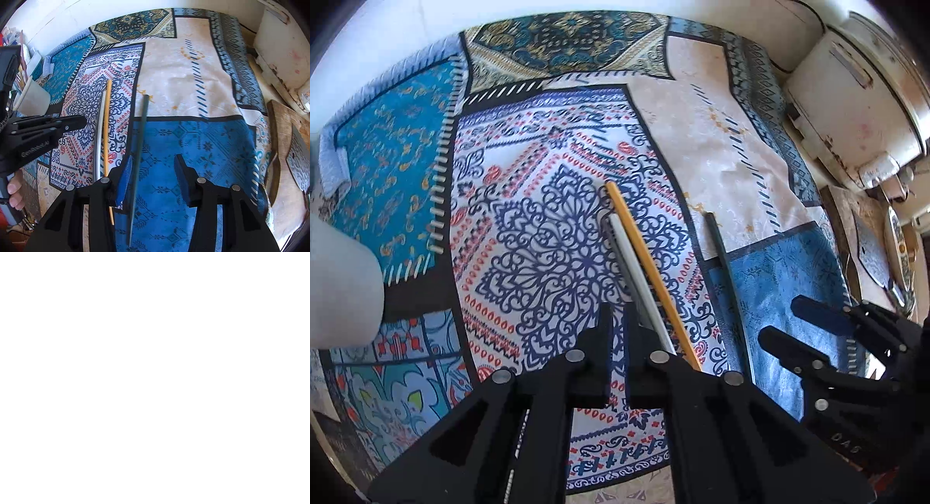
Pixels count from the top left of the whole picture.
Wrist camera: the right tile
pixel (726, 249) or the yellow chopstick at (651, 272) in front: The yellow chopstick at (651, 272).
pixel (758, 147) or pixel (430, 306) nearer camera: Pixel (430, 306).
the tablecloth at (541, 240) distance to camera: 14.6 centimeters.
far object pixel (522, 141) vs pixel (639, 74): Pixel (639, 74).
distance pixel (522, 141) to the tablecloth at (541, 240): 8.8 centimeters.
